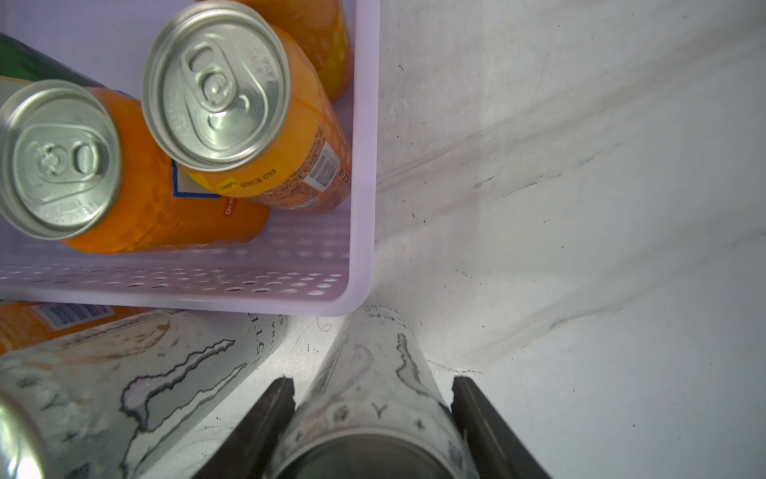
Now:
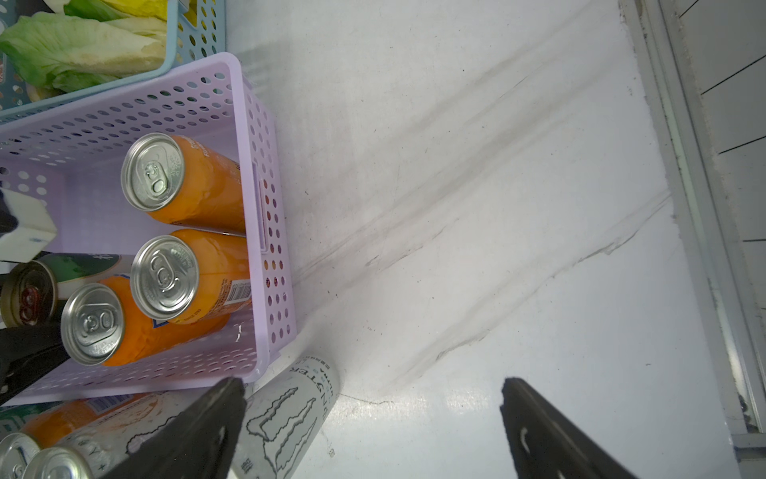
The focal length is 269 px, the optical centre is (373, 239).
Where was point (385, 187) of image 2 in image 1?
[522, 81]
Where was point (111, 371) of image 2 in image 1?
[81, 268]
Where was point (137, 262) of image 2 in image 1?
[160, 51]
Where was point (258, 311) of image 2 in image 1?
[361, 205]
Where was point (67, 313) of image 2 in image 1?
[6, 128]
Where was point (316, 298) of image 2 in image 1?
[394, 221]
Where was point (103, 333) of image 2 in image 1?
[76, 183]
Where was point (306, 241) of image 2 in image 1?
[390, 138]
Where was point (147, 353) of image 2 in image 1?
[156, 241]
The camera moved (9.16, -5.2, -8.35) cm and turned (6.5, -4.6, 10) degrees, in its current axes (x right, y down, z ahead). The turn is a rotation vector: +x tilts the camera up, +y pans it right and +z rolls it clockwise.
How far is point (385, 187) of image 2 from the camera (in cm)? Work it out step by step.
Match in image 1: (522, 81)
Lens distortion: small, but non-square pixels can throw off triangulation
Depth ≈ 27.9 cm
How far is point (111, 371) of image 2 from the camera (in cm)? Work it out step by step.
Match in image 1: (81, 268)
Lens distortion: small, but non-square pixels can throw off triangulation
Depth ≈ 27.3 cm
